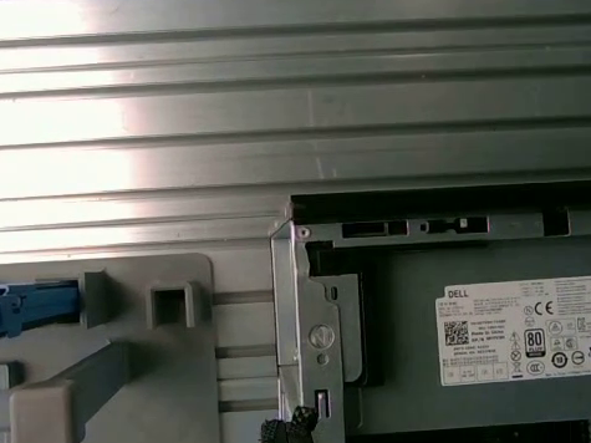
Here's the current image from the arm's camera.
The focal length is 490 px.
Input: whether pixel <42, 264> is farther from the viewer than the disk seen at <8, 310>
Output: Yes.
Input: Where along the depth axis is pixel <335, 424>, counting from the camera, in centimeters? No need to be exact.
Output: Around 19 centimeters.
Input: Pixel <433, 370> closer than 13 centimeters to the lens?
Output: No.
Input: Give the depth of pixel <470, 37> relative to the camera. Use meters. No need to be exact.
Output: Around 0.39 meters.
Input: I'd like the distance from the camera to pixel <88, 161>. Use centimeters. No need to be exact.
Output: Around 36 centimeters.
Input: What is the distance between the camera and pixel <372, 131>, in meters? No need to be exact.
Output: Around 0.38 meters.
